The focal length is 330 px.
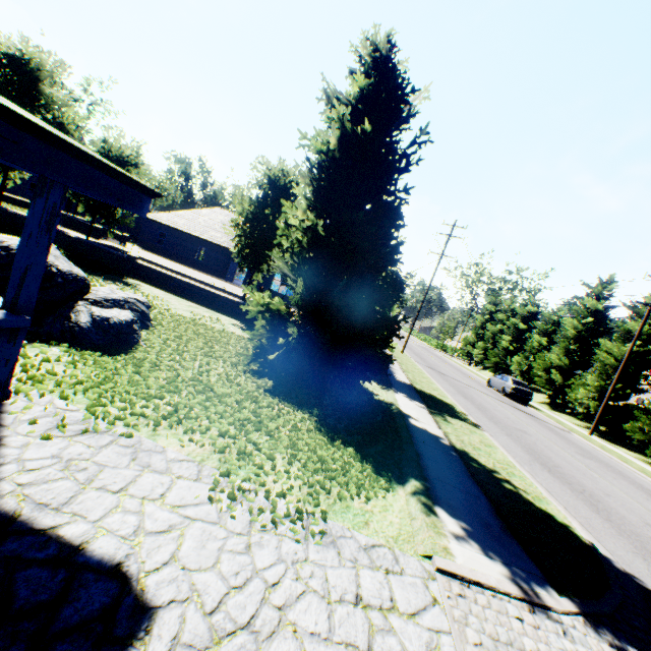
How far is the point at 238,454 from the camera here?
453 centimetres

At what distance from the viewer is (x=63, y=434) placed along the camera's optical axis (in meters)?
3.67

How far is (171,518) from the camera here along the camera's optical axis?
312 centimetres

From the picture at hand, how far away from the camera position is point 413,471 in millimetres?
5914

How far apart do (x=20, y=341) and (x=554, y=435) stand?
803 inches

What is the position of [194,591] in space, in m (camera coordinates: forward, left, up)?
(2.55, 1.02, -2.08)

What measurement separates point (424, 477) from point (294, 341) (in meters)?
4.07

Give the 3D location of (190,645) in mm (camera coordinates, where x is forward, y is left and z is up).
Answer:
(2197, 910, -2160)

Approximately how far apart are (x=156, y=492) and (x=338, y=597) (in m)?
2.05

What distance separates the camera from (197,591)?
2.56m

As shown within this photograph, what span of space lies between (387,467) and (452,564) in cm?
198

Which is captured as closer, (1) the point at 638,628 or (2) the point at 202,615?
(2) the point at 202,615

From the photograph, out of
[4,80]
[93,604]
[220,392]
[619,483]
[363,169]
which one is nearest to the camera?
[93,604]

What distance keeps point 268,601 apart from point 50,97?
2463 centimetres

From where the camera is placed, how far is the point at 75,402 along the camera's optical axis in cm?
434

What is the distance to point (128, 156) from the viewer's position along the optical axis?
1666 cm

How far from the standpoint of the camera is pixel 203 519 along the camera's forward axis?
3258 millimetres

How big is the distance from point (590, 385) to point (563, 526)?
78.3 feet

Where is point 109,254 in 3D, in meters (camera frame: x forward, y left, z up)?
(15.73, 10.45, 3.42)

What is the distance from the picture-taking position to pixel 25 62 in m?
16.2

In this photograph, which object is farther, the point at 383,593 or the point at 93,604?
the point at 383,593

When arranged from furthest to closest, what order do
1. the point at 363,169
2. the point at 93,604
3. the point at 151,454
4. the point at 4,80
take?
the point at 4,80
the point at 363,169
the point at 151,454
the point at 93,604

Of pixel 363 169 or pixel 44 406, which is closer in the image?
pixel 44 406
